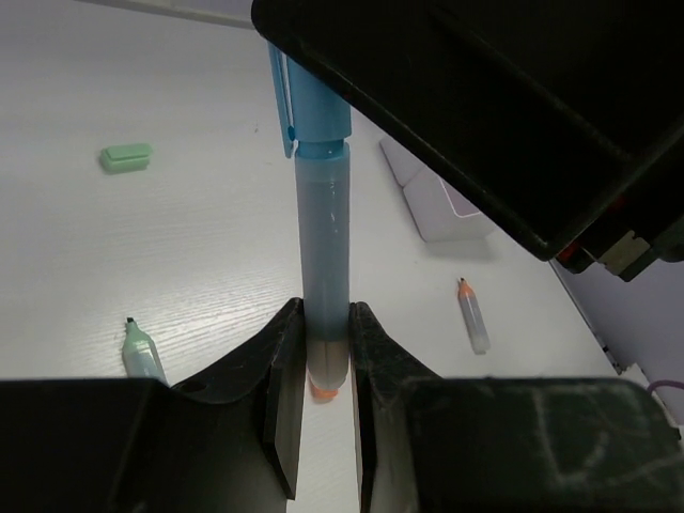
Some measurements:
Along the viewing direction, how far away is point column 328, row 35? 3.2 in
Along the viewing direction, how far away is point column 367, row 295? 19.3 in
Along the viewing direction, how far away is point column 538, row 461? 1.2 in
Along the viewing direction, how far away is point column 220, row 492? 1.8 in
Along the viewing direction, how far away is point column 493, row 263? 25.4 in
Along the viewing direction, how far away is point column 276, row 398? 2.5 in
